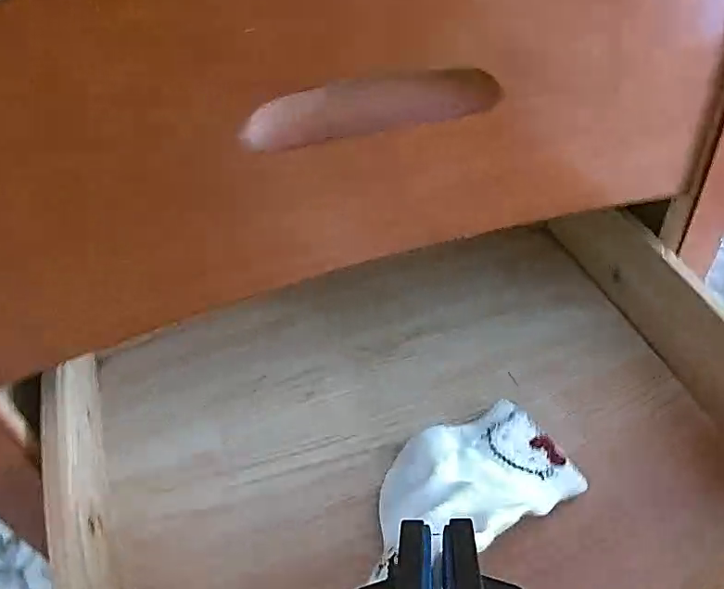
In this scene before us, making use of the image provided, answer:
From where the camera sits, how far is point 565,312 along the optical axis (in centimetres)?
36.0

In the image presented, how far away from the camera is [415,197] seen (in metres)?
0.237

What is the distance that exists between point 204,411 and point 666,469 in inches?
10.42

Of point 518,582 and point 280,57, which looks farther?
point 518,582

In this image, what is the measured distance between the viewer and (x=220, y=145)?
7.60 inches

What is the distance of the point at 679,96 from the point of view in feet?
0.801

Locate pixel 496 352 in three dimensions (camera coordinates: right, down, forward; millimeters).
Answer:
(81, 34, 337)

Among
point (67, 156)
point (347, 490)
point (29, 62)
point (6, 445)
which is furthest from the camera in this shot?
point (347, 490)

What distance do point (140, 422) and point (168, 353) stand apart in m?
0.053

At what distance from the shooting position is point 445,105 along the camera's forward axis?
0.215 meters

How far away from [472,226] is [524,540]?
0.500 feet

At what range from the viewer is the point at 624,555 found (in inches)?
9.29

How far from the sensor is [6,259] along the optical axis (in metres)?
0.183

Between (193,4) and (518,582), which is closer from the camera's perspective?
(193,4)

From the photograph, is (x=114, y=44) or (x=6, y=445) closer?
(x=114, y=44)

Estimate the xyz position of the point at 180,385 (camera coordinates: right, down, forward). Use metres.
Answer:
(-0.111, 0.052, 0.330)

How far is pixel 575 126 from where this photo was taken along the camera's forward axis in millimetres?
240

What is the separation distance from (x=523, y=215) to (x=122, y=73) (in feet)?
0.615

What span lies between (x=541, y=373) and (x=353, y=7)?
9.19 inches

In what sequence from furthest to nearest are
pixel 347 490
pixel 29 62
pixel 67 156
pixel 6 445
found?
1. pixel 347 490
2. pixel 6 445
3. pixel 67 156
4. pixel 29 62

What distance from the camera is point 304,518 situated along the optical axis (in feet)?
0.868

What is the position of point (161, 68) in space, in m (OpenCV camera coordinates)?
(-0.066, -0.075, 0.167)

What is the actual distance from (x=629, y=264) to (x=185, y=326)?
292 mm
